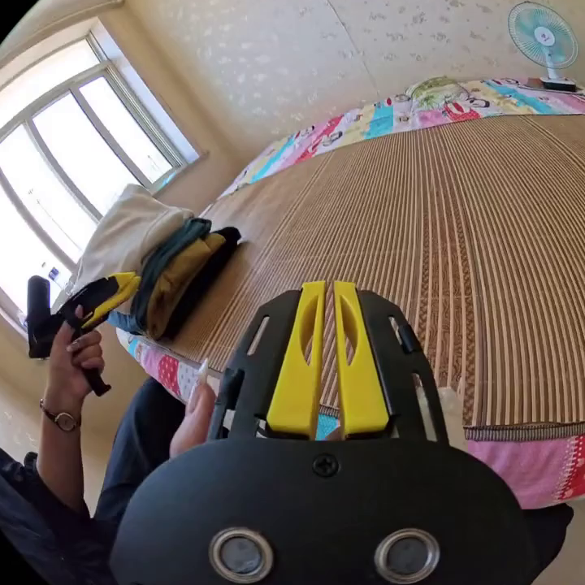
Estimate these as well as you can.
Input: Can you tell how far the spot at 426,426 is from the camera? Use a full sentence.
Output: The spot at 426,426 is at a depth of 53 millimeters.
Input: Can you tell how far the spot at 164,262 is from the camera? Use a full sentence.
Output: The spot at 164,262 is at a depth of 461 millimeters.
Input: Can you tell how far the spot at 397,470 is from the camera? Use a full sentence.
Output: The spot at 397,470 is at a depth of 40 millimeters.
Input: Can you tell how far the spot at 157,141 is from the camera? Use a full sentence.
Output: The spot at 157,141 is at a depth of 1508 millimeters.
Input: Can you tell how far the spot at 319,146 is from the camera? Use a full sentence.
Output: The spot at 319,146 is at a depth of 913 millimeters.
Input: Can you tell how far the spot at 522,288 is from the camera? Use a full sentence.
Output: The spot at 522,288 is at a depth of 166 millimeters.
